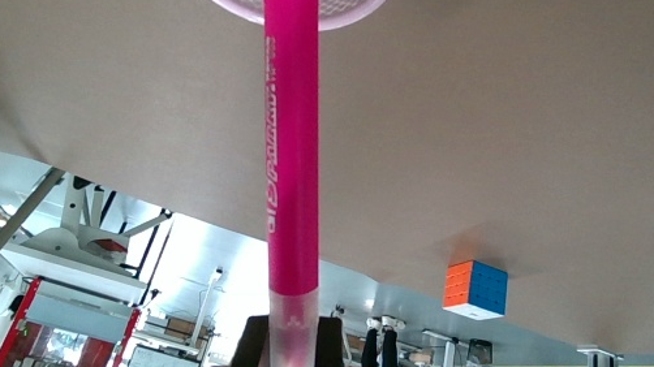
Prompt: What width must the gripper clear to close on the small colored cube?
A. 0.166 m
B. 0.077 m
Response: B. 0.077 m

Prompt: In this picture, how far from the camera is the small colored cube?
A. 1.076 m
B. 0.649 m
C. 0.236 m
D. 0.391 m
Response: B. 0.649 m

